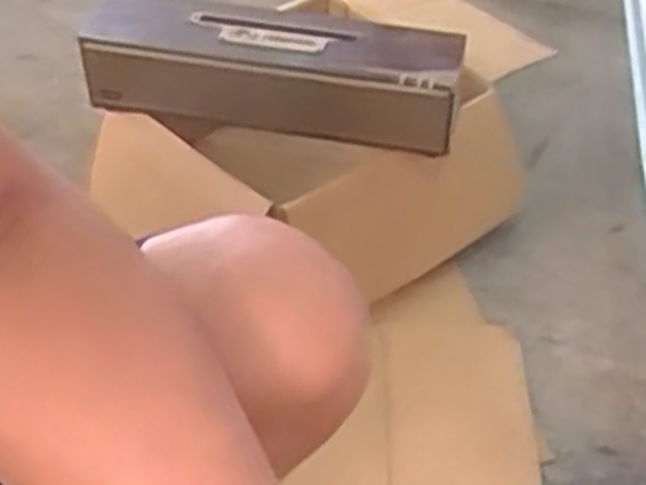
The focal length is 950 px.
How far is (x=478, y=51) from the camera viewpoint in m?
1.127

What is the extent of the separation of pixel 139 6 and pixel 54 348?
0.792m

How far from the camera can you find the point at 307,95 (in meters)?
0.962

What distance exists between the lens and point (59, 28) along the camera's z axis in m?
1.542

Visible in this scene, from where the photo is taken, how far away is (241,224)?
442mm

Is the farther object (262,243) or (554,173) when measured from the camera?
(554,173)

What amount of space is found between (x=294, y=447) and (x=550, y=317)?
0.598 metres

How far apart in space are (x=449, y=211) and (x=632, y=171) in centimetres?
30.3

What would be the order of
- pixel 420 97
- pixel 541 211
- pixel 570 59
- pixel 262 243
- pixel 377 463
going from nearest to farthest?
pixel 262 243
pixel 377 463
pixel 420 97
pixel 541 211
pixel 570 59

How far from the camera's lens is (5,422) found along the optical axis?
1.101ft

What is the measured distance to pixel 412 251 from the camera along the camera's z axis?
993 mm

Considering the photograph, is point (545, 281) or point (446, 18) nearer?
point (545, 281)

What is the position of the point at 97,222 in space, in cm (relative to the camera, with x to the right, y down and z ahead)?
(-8.5, -0.8, 36.8)

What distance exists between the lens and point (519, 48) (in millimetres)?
1107

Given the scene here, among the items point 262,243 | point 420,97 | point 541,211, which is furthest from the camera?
point 541,211

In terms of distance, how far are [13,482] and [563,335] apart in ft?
2.302

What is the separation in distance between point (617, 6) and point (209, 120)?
0.747 metres

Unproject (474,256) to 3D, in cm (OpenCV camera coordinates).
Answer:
(16.4, 1.5, 102.1)

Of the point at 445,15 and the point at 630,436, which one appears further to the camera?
the point at 445,15

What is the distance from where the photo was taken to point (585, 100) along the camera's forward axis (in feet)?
4.033

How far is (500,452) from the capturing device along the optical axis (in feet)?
2.766

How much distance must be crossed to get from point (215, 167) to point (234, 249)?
591 millimetres

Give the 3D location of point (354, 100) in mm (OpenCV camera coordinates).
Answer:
(32, -142, 949)
